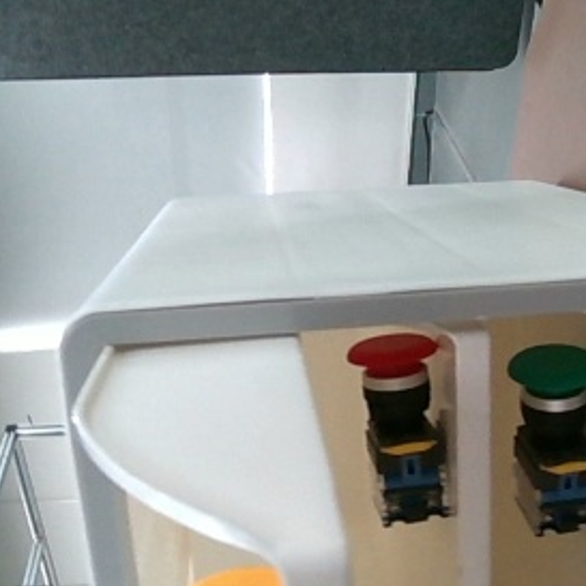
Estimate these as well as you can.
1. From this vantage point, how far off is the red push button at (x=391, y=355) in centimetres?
Roughly 34.4 cm.
